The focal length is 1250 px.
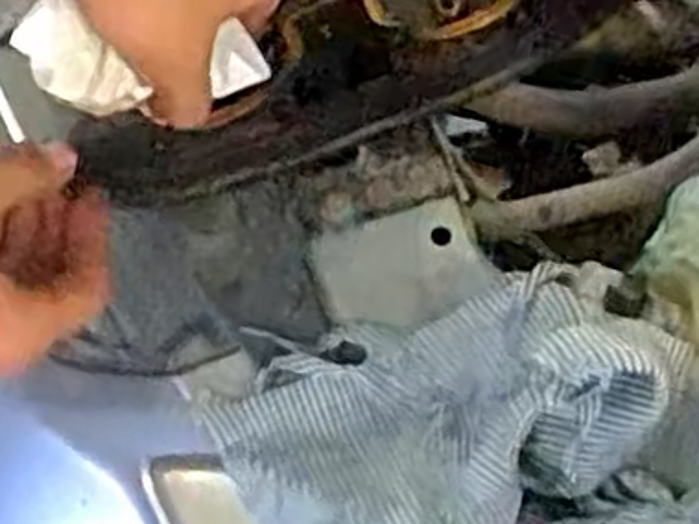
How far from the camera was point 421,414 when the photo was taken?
55.4 cm

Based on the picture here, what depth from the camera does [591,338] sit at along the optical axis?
1.641ft

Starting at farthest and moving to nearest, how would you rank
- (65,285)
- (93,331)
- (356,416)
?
(93,331)
(356,416)
(65,285)

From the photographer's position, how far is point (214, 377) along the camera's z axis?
0.58 meters

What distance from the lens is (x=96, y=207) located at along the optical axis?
51.0 centimetres

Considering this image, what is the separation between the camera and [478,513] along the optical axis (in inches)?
20.45

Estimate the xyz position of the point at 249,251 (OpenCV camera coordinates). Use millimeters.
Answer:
(-48, -5, 599)

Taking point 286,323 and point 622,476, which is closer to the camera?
point 622,476

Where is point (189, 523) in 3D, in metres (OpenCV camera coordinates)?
(-0.083, 0.133, 0.644)

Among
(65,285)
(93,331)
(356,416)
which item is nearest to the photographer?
(65,285)

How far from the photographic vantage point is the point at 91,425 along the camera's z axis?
65.9cm

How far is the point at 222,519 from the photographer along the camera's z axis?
638mm

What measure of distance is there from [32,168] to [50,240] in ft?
0.10

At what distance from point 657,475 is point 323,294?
167 mm

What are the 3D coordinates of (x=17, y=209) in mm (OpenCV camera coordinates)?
(-132, -21, 490)

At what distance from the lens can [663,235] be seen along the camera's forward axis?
1.892 ft

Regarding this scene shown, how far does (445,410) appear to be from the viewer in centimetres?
55.1

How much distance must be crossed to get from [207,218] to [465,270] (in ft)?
0.40

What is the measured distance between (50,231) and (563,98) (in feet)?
1.03

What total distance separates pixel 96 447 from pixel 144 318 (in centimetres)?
9.8

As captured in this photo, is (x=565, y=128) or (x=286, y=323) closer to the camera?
(x=286, y=323)

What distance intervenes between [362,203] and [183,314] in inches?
3.99
